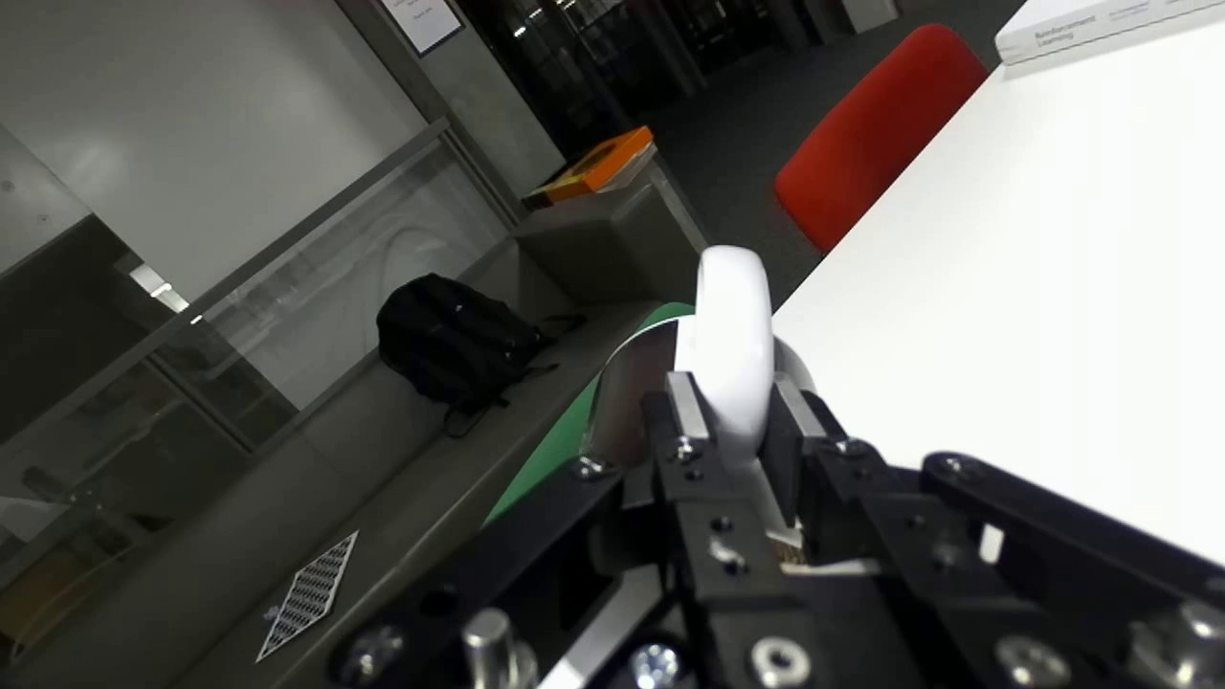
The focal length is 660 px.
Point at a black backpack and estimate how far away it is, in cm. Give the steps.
Location: (456, 343)
Edge pixels: (412, 383), (503, 303)
Apparent size = √((503 - 412)² + (383 - 303)²) = 121 px
Physical size ≈ 35.0 cm
Distance from the camera = focal length · physical size / apparent size = 660 · 35.0 / 121 = 190.9 cm
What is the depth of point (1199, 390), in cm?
33.7
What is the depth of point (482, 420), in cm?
176.1
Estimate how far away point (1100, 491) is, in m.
0.328
